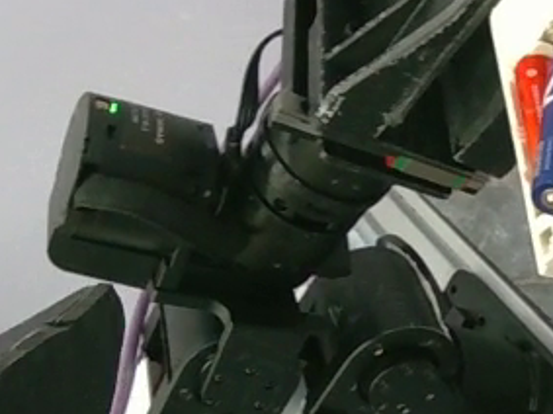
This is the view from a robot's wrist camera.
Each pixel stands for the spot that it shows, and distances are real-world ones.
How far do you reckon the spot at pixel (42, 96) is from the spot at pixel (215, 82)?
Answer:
~131 mm
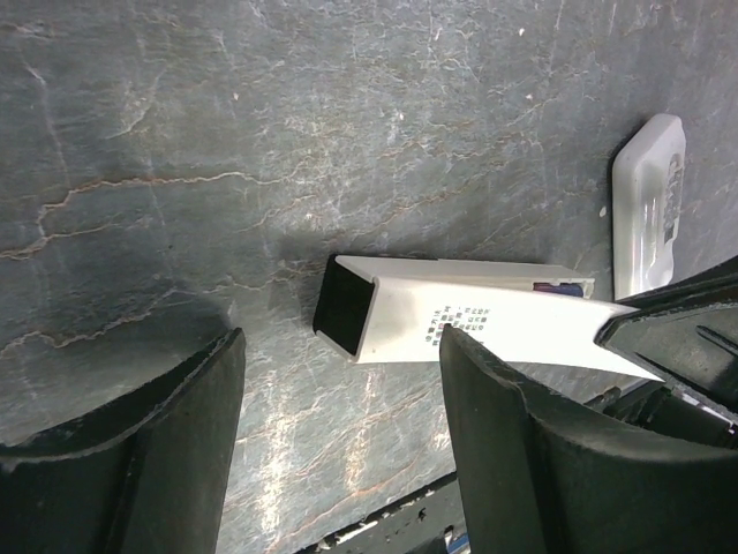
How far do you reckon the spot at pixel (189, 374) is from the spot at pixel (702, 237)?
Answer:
~458 mm
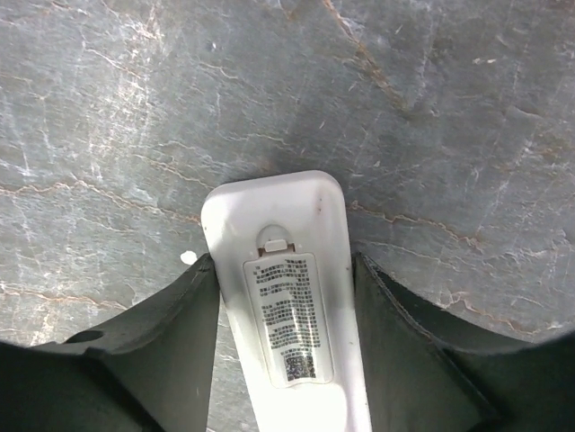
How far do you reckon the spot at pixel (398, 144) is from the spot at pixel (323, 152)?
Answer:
~26 mm
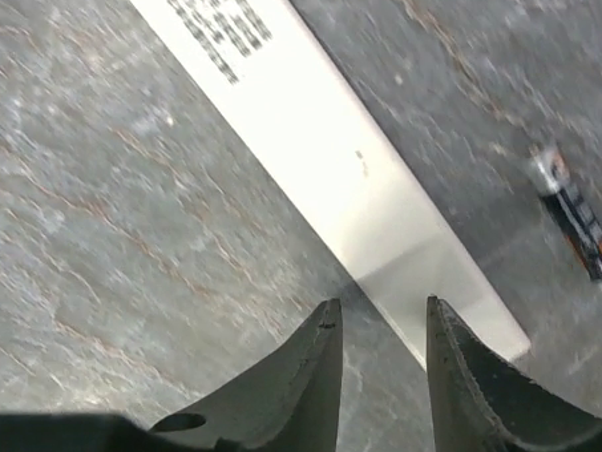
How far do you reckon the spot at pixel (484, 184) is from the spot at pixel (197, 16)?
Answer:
~79 mm
